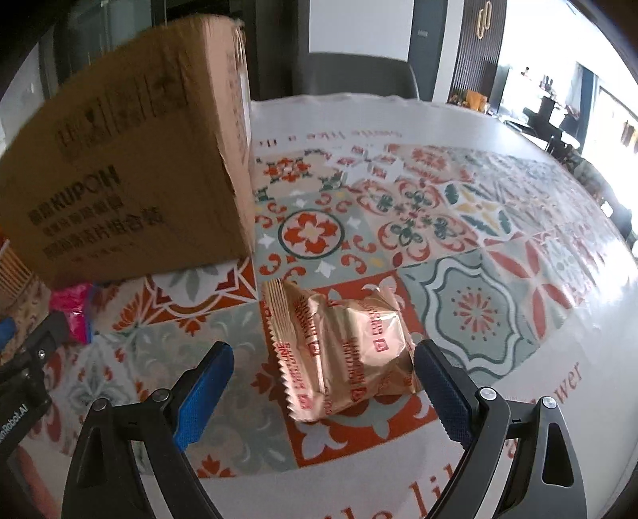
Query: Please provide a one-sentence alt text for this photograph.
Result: A robotic gripper is positioned near a small wrapped packet on a table with a colourful tile-patterned covering.
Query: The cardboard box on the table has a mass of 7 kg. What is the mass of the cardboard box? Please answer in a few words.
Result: 7 kg
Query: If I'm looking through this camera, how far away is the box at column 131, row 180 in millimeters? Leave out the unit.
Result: 90
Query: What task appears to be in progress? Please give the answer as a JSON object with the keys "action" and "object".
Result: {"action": "pick up", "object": "shiny wrapped packet"}
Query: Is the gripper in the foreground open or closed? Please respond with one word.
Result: Open
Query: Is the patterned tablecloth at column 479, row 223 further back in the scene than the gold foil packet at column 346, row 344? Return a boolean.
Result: True
